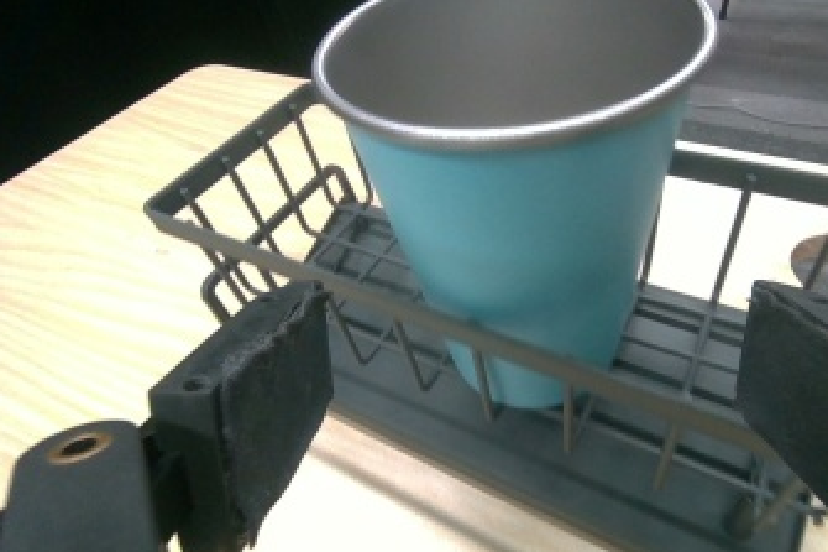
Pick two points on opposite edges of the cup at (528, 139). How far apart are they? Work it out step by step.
Actual size ≈ 7.7 cm
Opposite edges: (313, 72), (660, 180)
Apparent size = √((660 − 313)² + (180 − 72)²) = 363 px
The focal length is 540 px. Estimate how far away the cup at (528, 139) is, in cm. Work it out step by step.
Depth = focal length × actual size ÷ apparent size = 540 × 7.7 ÷ 363 = 11.5 cm
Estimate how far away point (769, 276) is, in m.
0.266
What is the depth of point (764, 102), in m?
1.425
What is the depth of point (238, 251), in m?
0.168
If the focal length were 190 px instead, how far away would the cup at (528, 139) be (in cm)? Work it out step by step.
Depth = focal length × actual size ÷ apparent size = 190 × 7.7 ÷ 363 = 4.0 cm
